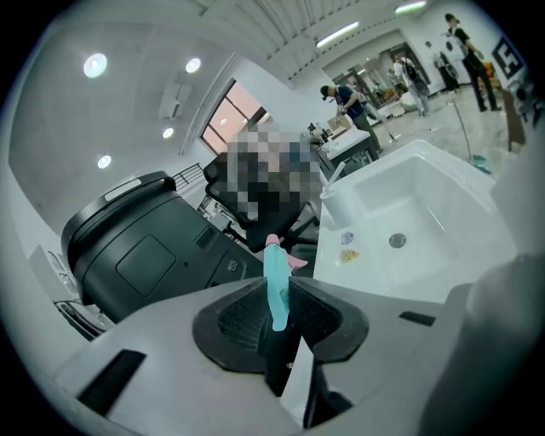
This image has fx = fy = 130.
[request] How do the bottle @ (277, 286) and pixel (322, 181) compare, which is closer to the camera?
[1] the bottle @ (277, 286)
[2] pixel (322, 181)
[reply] [1] the bottle @ (277, 286)
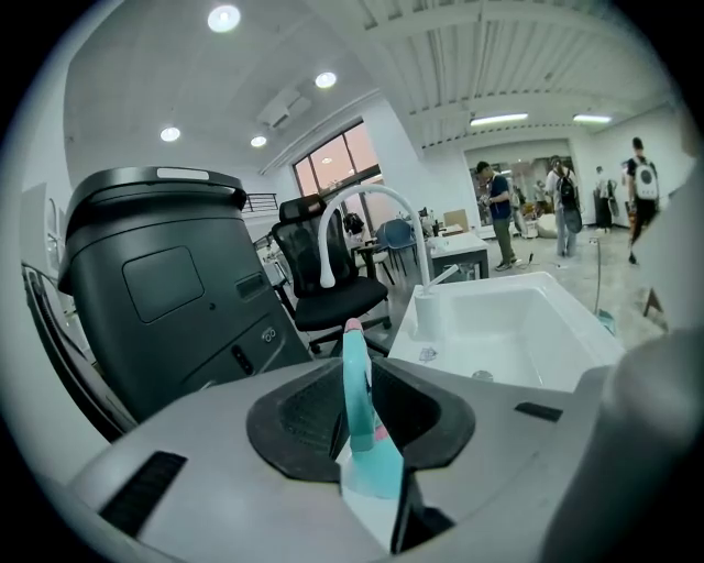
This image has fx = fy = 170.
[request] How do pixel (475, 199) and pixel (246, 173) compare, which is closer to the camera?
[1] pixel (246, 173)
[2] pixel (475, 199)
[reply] [2] pixel (475, 199)
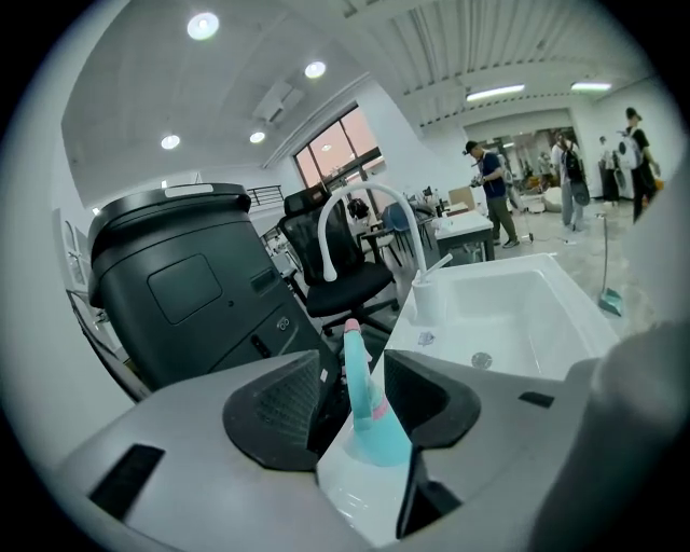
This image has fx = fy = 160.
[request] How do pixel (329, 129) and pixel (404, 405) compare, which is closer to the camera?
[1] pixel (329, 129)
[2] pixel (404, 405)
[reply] [2] pixel (404, 405)
